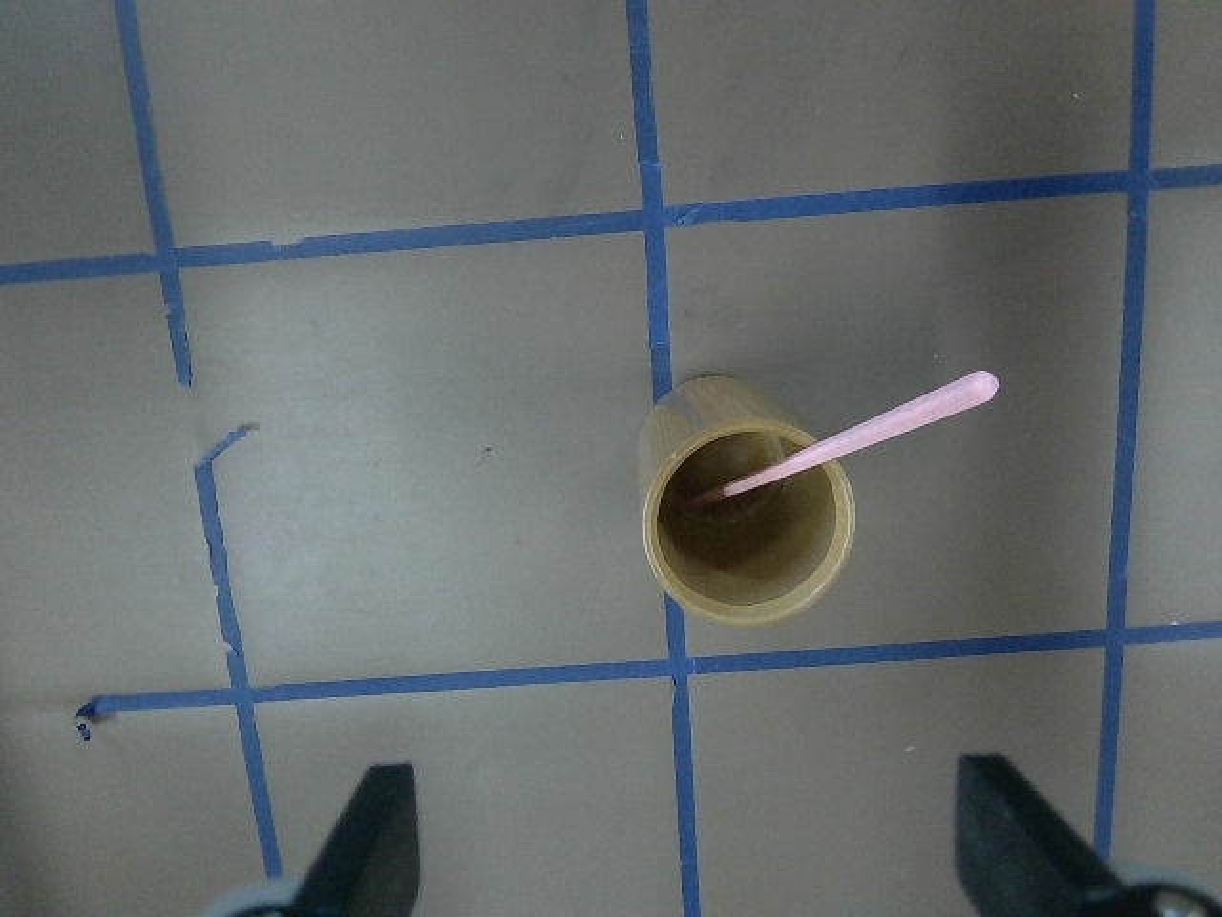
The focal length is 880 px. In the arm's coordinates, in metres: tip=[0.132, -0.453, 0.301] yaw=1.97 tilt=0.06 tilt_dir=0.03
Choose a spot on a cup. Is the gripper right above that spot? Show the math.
Cup: pixel (753, 558)
Going straight down, the gripper lands at: (659, 538)
Gap right in the picture ~ 0.043 m
Gap up in the picture ~ -0.025 m
Picture right, in the arm's axes = (cos(yaw), sin(yaw)) = (cos(1.97), sin(1.97)) = (-0.389, 0.921)
Picture up, in the arm's axes = (-sin(yaw), cos(yaw)) = (-0.921, -0.389)
Move = gap right * picture right + gap up * picture up = 0.043 * (-0.389, 0.921) + (-0.025) * (-0.921, -0.389) = (0.006, 0.049) m
Goal = tip + move = (0.132, -0.453) + (0.006, 0.049) = (0.138, -0.404) m
Length of the move = sqrt(0.006**2 + 0.049**2) = 0.049 m
Lined up (within 0.02 m)? 0.049 >= 0.02, so no
